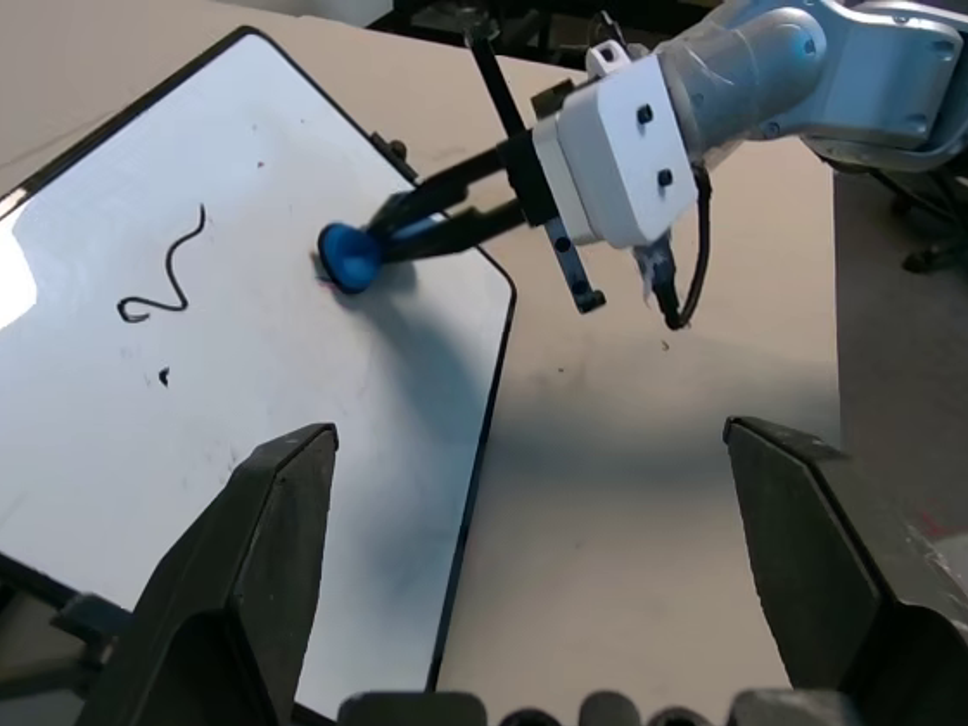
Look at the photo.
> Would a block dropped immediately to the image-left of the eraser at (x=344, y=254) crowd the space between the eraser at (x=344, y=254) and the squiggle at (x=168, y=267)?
yes
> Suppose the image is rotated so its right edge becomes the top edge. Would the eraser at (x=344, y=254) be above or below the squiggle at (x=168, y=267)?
above
